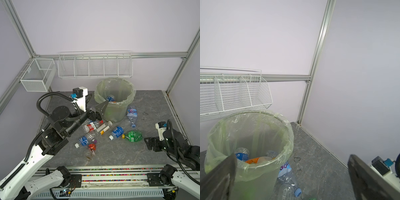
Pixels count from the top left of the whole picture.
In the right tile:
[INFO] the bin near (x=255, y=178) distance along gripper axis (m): 0.12
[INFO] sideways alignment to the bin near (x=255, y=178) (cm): left 9
